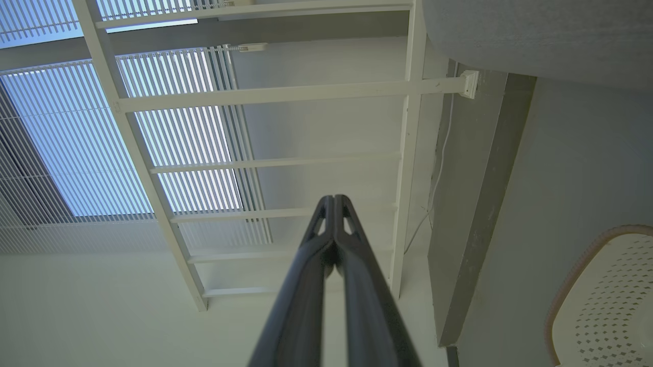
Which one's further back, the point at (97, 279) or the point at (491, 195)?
The point at (97, 279).

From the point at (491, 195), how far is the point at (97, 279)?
Approximately 1739 millimeters.

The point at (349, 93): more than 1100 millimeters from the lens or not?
No.

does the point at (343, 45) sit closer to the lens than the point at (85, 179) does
Yes.

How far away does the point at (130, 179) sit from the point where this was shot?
Approximately 1095 millimeters.

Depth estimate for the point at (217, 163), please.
Approximately 900 millimeters.

